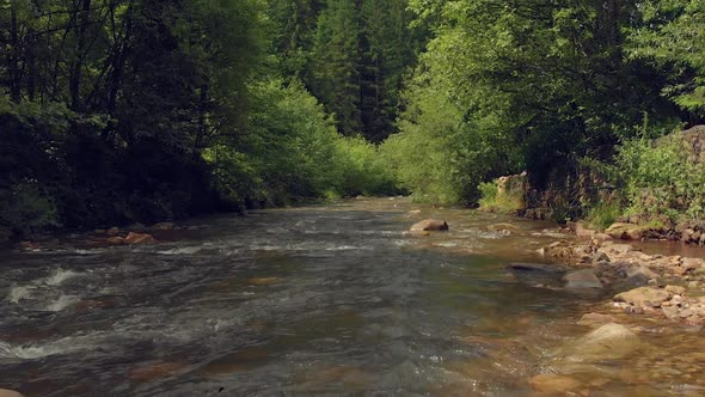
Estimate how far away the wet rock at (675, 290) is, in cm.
914.1
